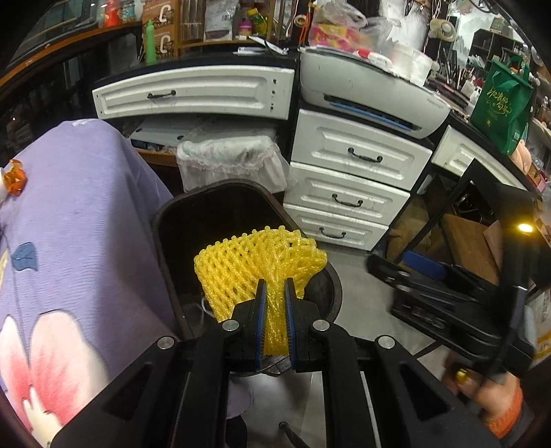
[request] depth from camera for the surface at (377, 315)
In inches, please.
[reply] It's 30.1 inches away.
[request] How far from the camera would you say the surface at (252, 108) is, in inches?
[reply] It's 19.6 inches away.
[request] Estimate depth: the surface at (209, 65). In inches, please.
[reply] Depth: 16.3 inches.
[request] Give the depth of the surface at (342, 219) relative to the camera. In inches, please.
[reply] About 29.7 inches.
[request] how much further back is the surface at (155, 144) compared to the surface at (153, 289)
In inches, please.
[reply] By about 20.6 inches.
[request] From where this photo was taken, how far away is the surface at (243, 314), in inches?
[reply] Maybe 3.4 inches.
